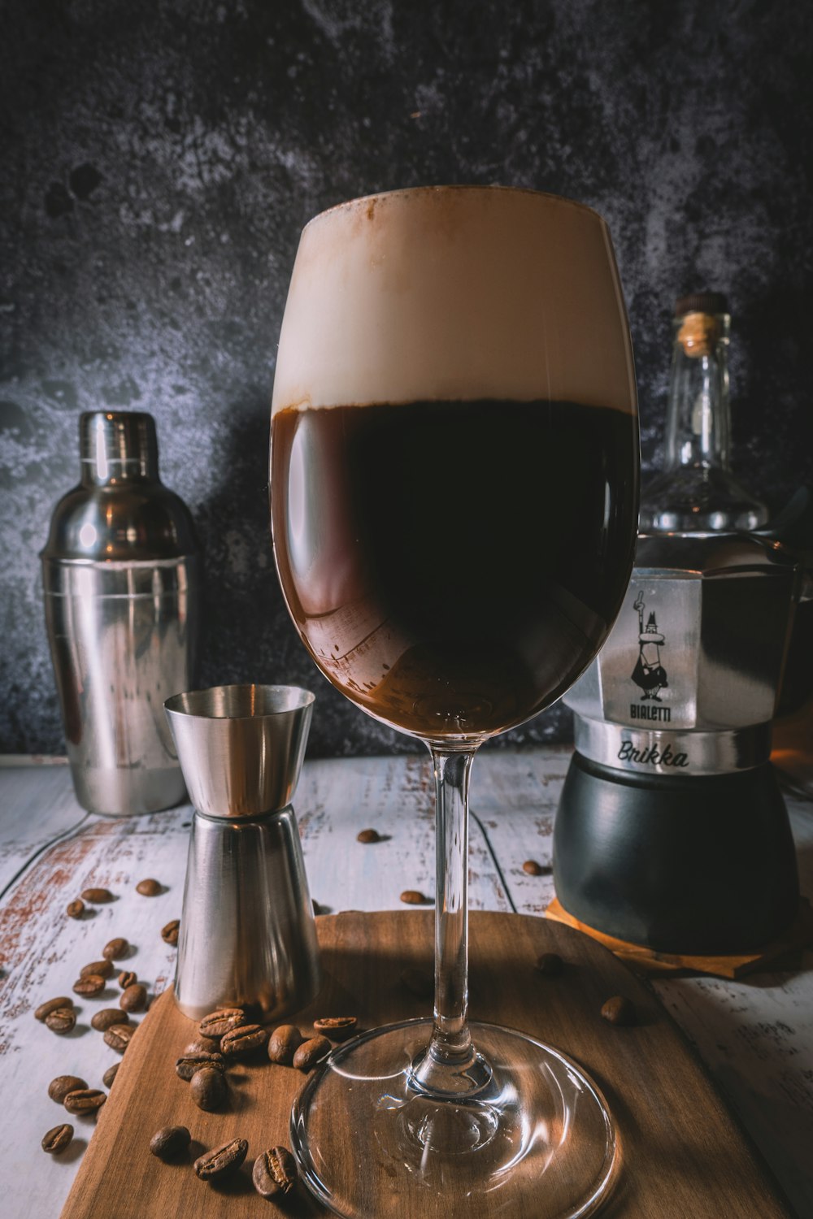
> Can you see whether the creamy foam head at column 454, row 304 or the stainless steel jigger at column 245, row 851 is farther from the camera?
the stainless steel jigger
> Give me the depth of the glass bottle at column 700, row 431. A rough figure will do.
around 61 cm
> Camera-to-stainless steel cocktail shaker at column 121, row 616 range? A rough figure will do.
around 58 cm
